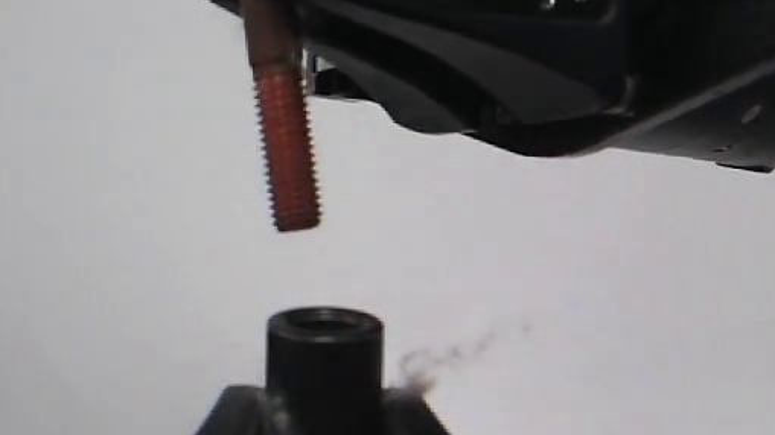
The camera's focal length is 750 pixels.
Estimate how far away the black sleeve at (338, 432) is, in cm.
10.7
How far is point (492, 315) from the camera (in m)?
0.725
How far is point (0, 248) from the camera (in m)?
1.014
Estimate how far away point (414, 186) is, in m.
0.709
